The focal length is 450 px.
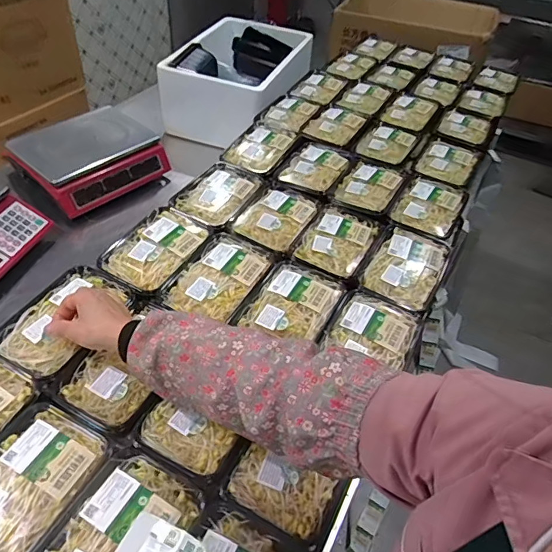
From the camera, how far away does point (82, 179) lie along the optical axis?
3.480ft

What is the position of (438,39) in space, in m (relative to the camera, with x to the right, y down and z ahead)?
(0.585, -0.853, 1.637)

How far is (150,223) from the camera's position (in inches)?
31.22

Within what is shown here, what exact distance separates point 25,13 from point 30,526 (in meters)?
1.995

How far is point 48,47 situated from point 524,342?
239.8 centimetres

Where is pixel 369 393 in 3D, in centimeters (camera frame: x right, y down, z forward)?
(7.3, 9.2, 35.7)

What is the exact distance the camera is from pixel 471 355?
187.8 cm

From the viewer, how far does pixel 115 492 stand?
19.08 inches

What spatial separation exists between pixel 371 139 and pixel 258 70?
22.17 inches

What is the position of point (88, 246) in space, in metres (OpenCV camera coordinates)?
(-0.443, -0.069, 1.073)

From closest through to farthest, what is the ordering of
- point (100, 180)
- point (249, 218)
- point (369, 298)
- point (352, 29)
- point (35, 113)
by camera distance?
point (369, 298), point (249, 218), point (100, 180), point (352, 29), point (35, 113)

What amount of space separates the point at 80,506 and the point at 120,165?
844 mm

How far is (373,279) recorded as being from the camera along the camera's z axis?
74.1cm

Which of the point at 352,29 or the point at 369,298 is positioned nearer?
the point at 369,298

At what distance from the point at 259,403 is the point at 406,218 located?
0.555 meters

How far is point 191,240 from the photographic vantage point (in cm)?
77.5

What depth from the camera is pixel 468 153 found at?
1.060m

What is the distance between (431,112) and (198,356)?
1.000 m

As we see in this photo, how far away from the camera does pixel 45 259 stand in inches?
39.24

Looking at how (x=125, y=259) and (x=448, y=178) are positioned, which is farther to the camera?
(x=448, y=178)

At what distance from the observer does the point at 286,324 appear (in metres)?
0.658

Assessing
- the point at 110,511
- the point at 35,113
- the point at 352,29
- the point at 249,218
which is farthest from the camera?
the point at 35,113

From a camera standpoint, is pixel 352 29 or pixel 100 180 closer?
pixel 100 180
